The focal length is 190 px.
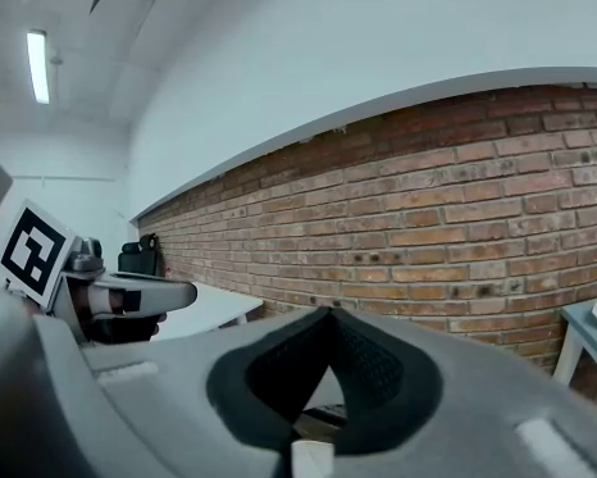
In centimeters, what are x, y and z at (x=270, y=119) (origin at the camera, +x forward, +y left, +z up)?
(62.7, 11.0, 42.7)

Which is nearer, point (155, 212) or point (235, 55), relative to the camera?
point (235, 55)

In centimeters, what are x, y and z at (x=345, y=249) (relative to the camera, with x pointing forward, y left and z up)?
(68.2, -16.7, -3.9)

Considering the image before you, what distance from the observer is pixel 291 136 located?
631 millimetres

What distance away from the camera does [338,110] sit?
473 millimetres

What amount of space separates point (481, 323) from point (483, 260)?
208 millimetres

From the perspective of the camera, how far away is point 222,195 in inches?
43.13

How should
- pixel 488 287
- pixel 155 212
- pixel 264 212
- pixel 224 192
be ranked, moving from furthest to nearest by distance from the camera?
pixel 155 212 → pixel 224 192 → pixel 264 212 → pixel 488 287

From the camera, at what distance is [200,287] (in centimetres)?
129.8

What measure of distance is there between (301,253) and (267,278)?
263mm

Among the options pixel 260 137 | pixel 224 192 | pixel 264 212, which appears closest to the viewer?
pixel 260 137

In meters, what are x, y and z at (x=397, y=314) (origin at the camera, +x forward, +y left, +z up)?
(0.596, -0.330, -0.267)

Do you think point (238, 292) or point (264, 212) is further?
point (238, 292)

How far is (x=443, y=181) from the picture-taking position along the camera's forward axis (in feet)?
1.48

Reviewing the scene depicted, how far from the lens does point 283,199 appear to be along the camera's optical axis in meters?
0.82

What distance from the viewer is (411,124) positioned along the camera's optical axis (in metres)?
0.47

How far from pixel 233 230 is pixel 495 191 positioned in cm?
114.6

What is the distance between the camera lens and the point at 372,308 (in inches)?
25.60

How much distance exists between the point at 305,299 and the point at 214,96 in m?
1.11

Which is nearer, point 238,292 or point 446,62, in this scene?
point 446,62

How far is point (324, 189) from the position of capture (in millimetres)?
694

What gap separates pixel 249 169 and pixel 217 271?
69.3 cm

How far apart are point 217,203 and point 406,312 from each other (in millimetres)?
1122
